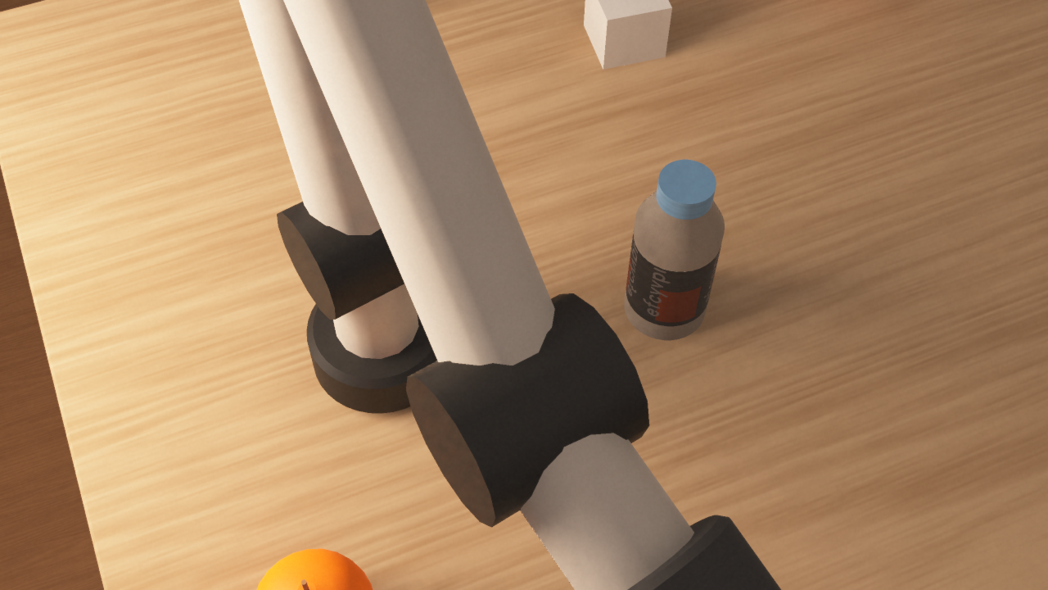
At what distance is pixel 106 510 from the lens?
0.667 metres

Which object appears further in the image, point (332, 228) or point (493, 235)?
point (332, 228)

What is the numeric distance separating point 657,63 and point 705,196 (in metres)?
0.240

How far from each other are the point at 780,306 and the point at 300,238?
0.300 m

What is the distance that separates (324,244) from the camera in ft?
1.949

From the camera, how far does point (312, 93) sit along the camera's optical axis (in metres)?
0.543

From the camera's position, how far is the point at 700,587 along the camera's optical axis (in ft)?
1.338

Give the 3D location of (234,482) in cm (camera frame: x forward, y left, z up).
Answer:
(67.7, 15.7, -10.1)

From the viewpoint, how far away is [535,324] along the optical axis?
1.412 feet

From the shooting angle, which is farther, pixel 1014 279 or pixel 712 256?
pixel 1014 279

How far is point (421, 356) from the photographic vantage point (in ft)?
2.240

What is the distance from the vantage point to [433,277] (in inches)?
16.77

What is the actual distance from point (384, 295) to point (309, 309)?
12.0 centimetres

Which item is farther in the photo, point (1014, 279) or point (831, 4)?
point (831, 4)

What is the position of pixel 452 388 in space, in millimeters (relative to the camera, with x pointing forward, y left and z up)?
(420, 24, -31)

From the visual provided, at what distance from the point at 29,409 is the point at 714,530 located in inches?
52.20

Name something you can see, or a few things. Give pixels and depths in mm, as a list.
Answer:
- bottle [675, 252]: 664 mm

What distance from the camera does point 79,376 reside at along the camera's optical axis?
71.4cm
